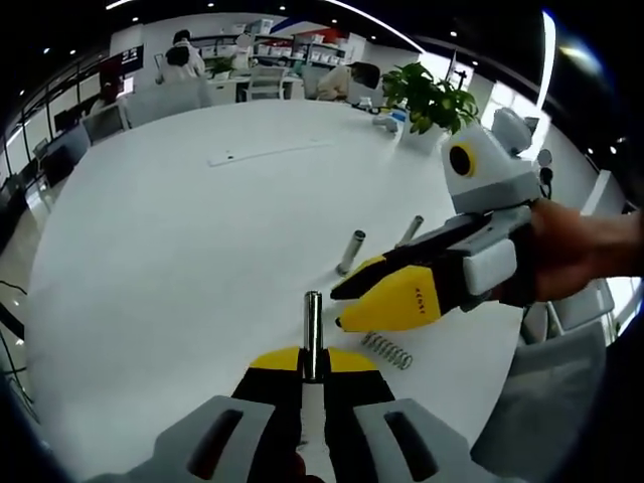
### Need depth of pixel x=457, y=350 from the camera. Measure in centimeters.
Around 18.7 centimeters.

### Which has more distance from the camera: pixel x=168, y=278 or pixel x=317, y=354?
Pixel x=168, y=278.

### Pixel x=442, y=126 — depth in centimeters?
Around 55.7 centimeters.

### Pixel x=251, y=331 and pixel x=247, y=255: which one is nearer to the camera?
Pixel x=251, y=331.

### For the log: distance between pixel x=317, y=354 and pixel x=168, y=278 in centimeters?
Around 17.8 centimeters.

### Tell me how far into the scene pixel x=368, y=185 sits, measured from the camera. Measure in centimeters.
Around 37.7 centimeters.

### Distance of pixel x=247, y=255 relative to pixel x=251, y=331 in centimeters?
Around 8.8 centimeters.

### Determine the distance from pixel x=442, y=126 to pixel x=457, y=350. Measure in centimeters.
Around 72.2 centimeters.

